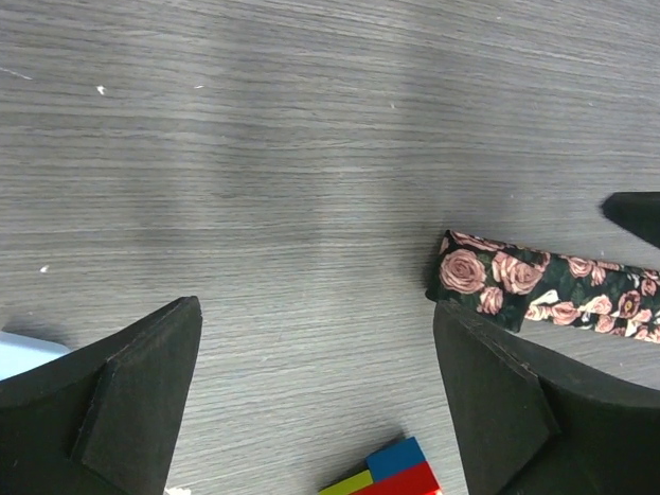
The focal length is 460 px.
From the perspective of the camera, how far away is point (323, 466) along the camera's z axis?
0.842ft

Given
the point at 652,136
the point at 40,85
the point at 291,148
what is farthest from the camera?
the point at 652,136

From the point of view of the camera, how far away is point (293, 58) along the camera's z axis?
0.199 m

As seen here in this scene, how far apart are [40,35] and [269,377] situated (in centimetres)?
17.3

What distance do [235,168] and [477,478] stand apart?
0.149 metres

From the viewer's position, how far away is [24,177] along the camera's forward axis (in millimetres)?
167

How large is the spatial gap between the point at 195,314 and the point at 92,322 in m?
0.074

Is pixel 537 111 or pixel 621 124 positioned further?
pixel 621 124

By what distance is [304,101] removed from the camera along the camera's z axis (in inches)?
8.09

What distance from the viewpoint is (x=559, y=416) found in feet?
0.233

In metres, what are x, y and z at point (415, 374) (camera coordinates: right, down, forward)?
(0.051, 0.075, 0.270)

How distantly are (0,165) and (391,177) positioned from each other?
0.547ft

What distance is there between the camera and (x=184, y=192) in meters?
0.193

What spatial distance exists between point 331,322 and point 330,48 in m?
0.132

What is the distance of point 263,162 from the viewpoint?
0.204 meters

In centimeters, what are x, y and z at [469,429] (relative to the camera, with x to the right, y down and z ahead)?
(3.4, 4.5, 11.2)

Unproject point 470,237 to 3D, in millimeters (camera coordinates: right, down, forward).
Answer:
(71, -5, 230)

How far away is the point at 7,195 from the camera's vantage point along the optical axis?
166mm

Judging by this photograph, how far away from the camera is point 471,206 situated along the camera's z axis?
25.9 centimetres

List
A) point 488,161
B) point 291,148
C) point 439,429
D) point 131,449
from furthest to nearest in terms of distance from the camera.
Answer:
point 439,429
point 488,161
point 291,148
point 131,449

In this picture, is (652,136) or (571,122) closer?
(571,122)

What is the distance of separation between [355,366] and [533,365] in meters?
0.170

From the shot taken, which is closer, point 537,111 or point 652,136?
point 537,111
